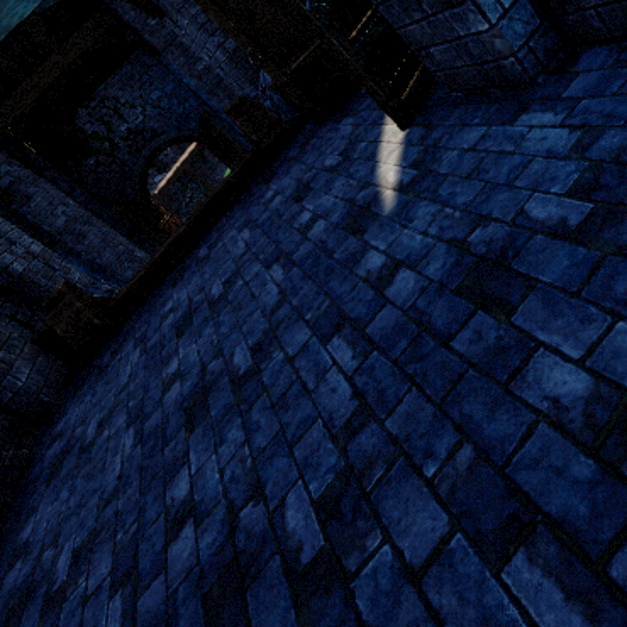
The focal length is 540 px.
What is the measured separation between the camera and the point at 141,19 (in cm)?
1332

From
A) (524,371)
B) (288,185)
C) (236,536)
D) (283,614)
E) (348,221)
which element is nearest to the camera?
(524,371)

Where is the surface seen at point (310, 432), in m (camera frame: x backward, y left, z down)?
(-2.40, -0.01, 0.48)

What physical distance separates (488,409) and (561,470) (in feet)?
1.10

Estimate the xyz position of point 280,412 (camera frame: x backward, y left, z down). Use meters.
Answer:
(-2.71, 0.14, 0.45)

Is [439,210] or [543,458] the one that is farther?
[439,210]

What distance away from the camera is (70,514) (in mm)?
4050

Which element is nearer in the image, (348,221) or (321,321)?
(321,321)

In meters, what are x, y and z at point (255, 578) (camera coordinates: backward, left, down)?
(-2.13, 0.18, 0.91)

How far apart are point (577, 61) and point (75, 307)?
568 centimetres

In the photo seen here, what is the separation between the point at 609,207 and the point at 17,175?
1492cm

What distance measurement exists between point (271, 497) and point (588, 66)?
2454mm

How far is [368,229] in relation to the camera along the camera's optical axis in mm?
3214

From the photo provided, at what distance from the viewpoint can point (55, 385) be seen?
6.77m

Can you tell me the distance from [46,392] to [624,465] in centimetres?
636

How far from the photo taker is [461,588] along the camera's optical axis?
57.0 inches

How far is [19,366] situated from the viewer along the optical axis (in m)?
6.57

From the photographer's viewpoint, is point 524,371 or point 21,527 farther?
point 21,527

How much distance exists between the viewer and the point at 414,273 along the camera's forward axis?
2.51 m

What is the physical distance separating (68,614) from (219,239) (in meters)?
3.66

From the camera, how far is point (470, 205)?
2.48 metres

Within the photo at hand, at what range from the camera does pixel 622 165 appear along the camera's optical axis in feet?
5.98

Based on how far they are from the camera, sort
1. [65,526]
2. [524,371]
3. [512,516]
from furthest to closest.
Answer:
[65,526], [524,371], [512,516]
